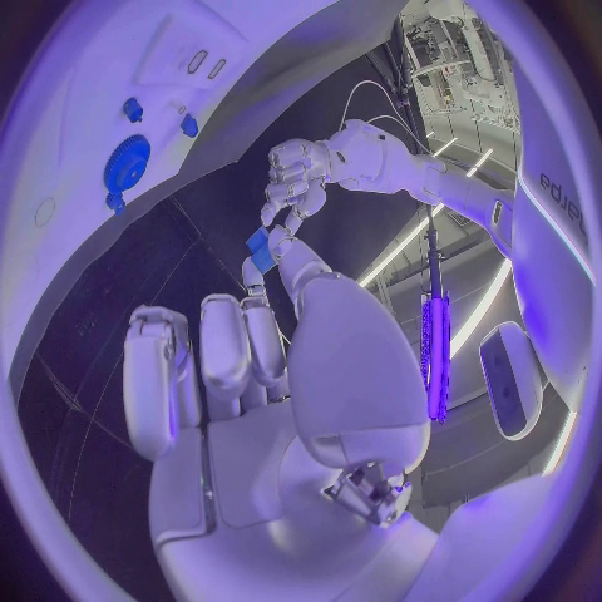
(1) Give me the depth of the spot at [190, 286]. Round it. Reply in plain English.
Solution: Looks like 0.72 m.
(2) Is the spot at [221, 126] set back farther from the camera than the spot at [394, 252]? (yes/no)
Solution: no
(3) In the actual world, the spot at [221, 126] is how far from the spot at [218, 213]? Round it. Reply in plain English.
Solution: That's roughly 0.61 m.
(4) Along the viewing direction, how far away is the spot at [444, 355]? Round it. Reply in plain English.
Solution: About 0.45 m.
(5) Let me know the depth of the spot at [215, 128]. Round it. Reply in plain English.
Solution: Looks like 0.24 m.
(6) Find the difference in distance from the camera, the spot at [218, 213] versus the spot at [202, 131]. Round it. Reply in plain English.
Solution: 0.58 m, approximately.
